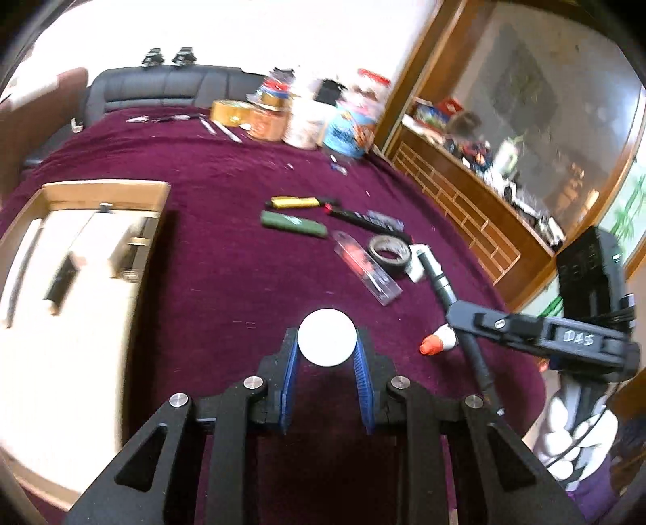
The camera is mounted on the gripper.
Depth ordering question: the white squeeze bottle at column 328, row 348 in front of point column 489, row 283 relative to the camera? True or false? true
Give the depth of point column 205, row 110 relative to the camera. Measure in meters. 0.513 meters
Please give distance of the white squeeze bottle at column 328, row 348 from point column 489, row 283. Measure in meters. 0.403 meters
